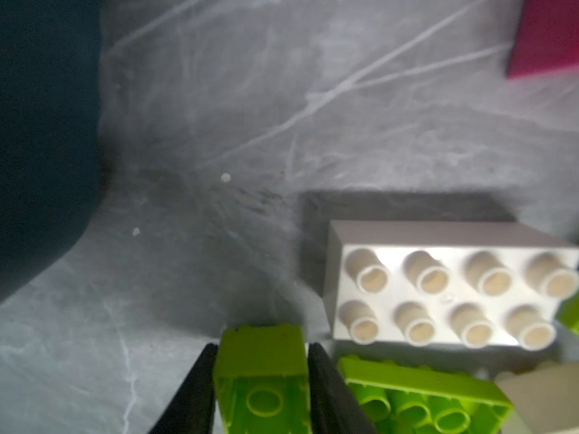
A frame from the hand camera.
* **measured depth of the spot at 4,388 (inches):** 4.2
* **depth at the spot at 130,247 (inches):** 3.4
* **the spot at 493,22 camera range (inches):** 2.8
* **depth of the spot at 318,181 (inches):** 3.2
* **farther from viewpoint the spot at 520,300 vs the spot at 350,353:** spot at 350,353
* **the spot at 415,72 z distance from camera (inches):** 2.9
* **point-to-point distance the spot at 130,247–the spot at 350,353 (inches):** 3.8
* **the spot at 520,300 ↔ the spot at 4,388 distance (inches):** 8.7
